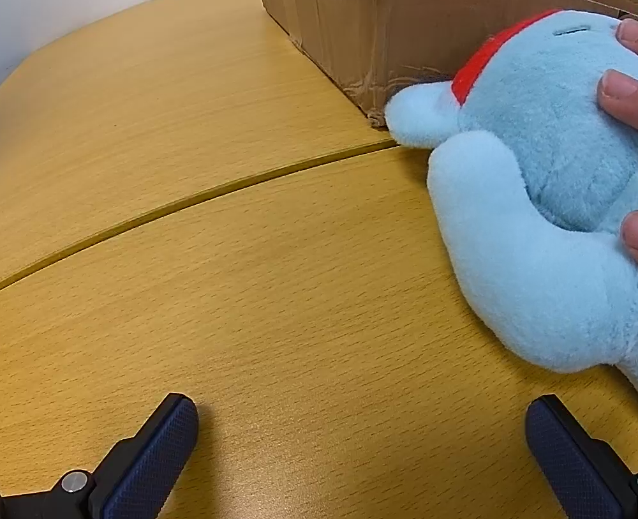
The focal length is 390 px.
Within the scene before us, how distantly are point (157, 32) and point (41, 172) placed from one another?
0.295 meters

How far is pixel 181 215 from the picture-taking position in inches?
6.60

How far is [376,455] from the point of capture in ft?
0.322

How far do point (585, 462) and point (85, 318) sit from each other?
0.170m

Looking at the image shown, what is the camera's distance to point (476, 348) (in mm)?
116

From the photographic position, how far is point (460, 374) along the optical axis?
111mm

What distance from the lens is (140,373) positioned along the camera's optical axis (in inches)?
4.71

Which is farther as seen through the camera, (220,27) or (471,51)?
(220,27)

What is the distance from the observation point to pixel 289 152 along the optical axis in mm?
189

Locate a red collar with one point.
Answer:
(479,66)

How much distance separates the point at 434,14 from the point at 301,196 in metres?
0.110

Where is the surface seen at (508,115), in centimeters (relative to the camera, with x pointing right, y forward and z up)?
(6.1, 11.2, 4.9)

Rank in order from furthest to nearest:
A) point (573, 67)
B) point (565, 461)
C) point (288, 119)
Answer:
point (288, 119) → point (573, 67) → point (565, 461)

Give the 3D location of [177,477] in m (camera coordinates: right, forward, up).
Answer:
(-0.040, 0.089, -0.057)

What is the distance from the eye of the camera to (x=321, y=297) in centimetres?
13.4

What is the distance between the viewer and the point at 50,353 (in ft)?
0.415

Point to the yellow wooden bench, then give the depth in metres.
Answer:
(273, 258), 0.146 metres

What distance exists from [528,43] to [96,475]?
6.91 inches
